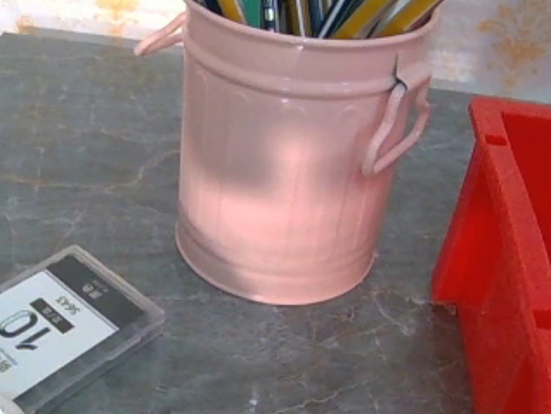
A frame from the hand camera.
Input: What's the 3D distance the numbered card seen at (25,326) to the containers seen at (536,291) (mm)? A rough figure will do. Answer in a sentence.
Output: From the numbered card seen at (25,326) to the containers seen at (536,291) it is 169 millimetres.
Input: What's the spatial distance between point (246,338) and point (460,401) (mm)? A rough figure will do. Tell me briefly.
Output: From point (246,338) to point (460,401) it is 80 millimetres.
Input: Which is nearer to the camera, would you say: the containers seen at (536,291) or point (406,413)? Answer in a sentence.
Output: Of the two, the containers seen at (536,291) and point (406,413), the one nearest the camera is the containers seen at (536,291).
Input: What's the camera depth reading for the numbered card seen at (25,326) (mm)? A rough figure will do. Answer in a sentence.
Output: From where the picture was taken, the numbered card seen at (25,326) is about 240 millimetres away.
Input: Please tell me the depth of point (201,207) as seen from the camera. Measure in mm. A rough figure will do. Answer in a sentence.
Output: From the viewpoint of this photo, point (201,207) is 273 millimetres away.
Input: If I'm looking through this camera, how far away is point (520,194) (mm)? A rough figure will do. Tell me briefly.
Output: Point (520,194) is at a depth of 220 millimetres.
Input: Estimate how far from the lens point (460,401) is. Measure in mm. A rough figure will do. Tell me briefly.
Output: In camera coordinates, point (460,401) has a depth of 251 millimetres.
